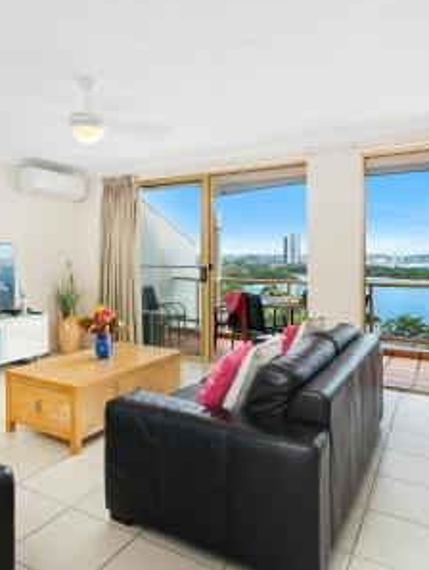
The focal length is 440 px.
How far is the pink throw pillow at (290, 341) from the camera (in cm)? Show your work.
Edge pixels: (292, 324), (284, 353)
Physical size ≈ 16.8 cm
Size in the image = √((292 - 284)² + (353 - 324)²) = 30 px
Distance = focal length × physical size / size in the image = 440 × 16.8 / 30 = 246.4 cm
